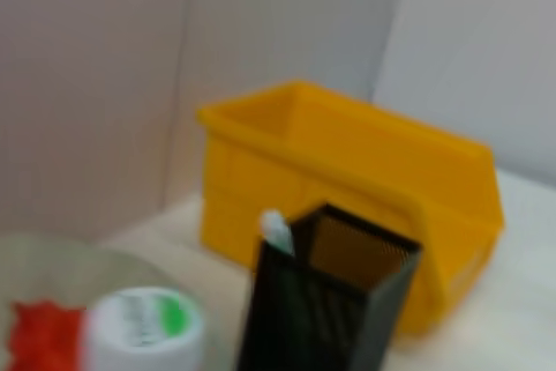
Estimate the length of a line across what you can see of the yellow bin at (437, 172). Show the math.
Physical size ~ 23.3 cm
Edge pixels: (206, 147), (488, 256)
Size in pixels = sqrt((488 - 206)**2 + (256 - 147)**2) = 302 px
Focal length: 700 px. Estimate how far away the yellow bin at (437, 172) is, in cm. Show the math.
Distance from the camera = focal length * physical size / size in pixels = 700 * 23.3 / 302 = 54.0 cm
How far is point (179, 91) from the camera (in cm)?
56.2
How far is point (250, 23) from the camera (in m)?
0.610
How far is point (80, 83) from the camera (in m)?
0.466
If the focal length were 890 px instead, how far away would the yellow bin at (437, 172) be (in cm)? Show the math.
Distance from the camera = focal length * physical size / size in pixels = 890 * 23.3 / 302 = 68.7 cm
